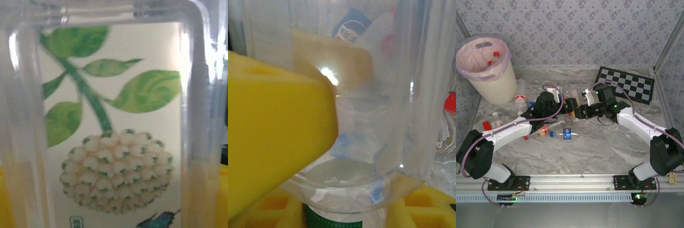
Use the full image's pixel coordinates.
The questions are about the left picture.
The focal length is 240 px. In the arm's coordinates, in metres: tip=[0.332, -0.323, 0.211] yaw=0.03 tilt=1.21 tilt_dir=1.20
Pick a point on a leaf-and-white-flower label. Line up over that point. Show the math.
Leaf-and-white-flower label: pixel (111, 120)
Spot straight below the gripper: (108, 174)
Error right in the image ~ -0.028 m
Error up in the image ~ 0.004 m
Image right, in the arm's axes = (cos(yaw), sin(yaw)) = (cos(0.03), sin(0.03)) = (1.000, 0.030)
Image up, in the arm's axes = (-sin(yaw), cos(yaw)) = (-0.030, 1.000)
Move = error right * image right + error up * image up = -0.028 * (1.000, 0.030) + 0.004 * (-0.030, 1.000) = (-0.028, 0.003) m
Target = tip + move = (0.332, -0.323) + (-0.028, 0.003) = (0.304, -0.320) m
Distance to move = sqrt((-0.028)**2 + 0.003**2) = 0.028 m
Lined up already (within 0.02 m)? 0.028 >= 0.02, so no
